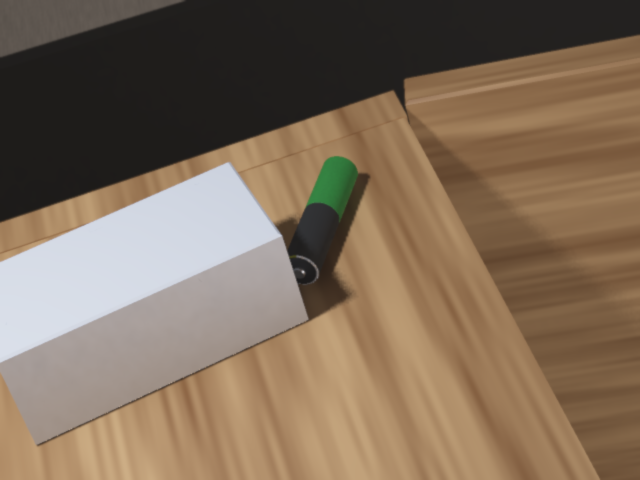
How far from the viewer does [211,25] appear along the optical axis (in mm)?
1429

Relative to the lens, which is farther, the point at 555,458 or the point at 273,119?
the point at 273,119

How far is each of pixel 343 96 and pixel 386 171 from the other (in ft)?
3.34

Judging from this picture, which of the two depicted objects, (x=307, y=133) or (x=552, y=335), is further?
(x=552, y=335)

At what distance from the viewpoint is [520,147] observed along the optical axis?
52.1cm

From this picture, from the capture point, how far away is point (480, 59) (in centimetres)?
150.2

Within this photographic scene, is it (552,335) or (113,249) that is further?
(552,335)

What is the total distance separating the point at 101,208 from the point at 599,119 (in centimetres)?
15.5

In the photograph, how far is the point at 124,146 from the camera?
1.48 meters

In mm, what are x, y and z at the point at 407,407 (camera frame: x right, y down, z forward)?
(21, 41, 410)

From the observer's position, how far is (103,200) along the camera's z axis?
0.51 meters

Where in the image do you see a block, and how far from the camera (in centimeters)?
(141, 300), 41.8 centimeters

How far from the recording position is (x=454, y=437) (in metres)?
0.40

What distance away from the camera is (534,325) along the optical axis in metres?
0.57

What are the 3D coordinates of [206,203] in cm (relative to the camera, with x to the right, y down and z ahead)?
(-3.0, -1.0, 44.1)

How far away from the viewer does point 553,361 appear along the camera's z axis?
1.898 feet

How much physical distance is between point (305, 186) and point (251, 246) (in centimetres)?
7.0

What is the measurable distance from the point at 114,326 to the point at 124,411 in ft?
0.09
